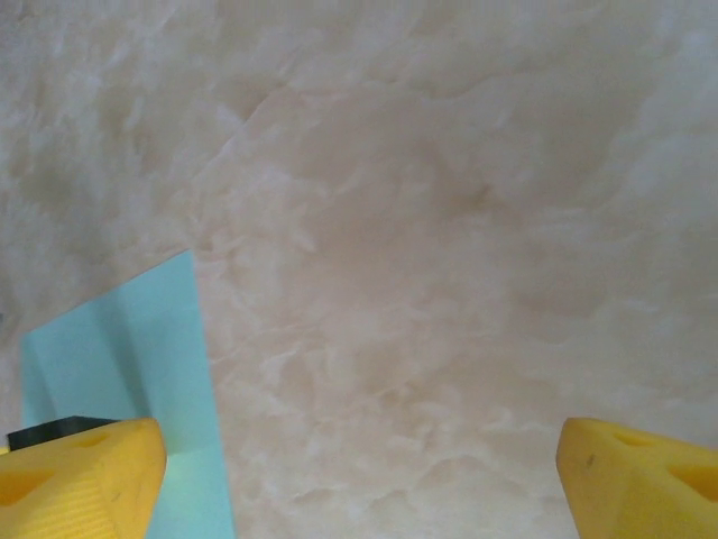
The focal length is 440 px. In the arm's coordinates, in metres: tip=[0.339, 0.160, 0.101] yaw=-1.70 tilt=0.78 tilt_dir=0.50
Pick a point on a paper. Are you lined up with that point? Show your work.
Paper: pixel (123, 356)
Going straight down, the gripper lands at: (477, 395)
Gap right in the picture ≈ -0.220 m
Gap up in the picture ≈ 0.012 m
Picture right, in the arm's axes = (cos(yaw), sin(yaw)) = (cos(-1.70), sin(-1.70)) = (-0.129, -0.992)
Picture up, in the arm's axes = (-sin(yaw), cos(yaw)) = (0.992, -0.129)
Move = gap right × picture right + gap up × picture up = -0.220 × (-0.129, -0.992) + 0.012 × (0.992, -0.129) = (0.040, 0.217) m
New position = tip + move = (0.339, 0.160) + (0.040, 0.217) = (0.379, 0.377) m
Length of the move = √(0.040² + 0.217²) = 0.221 m
Lined up (within 0.02 m)? 0.221 ≥ 0.02, so no
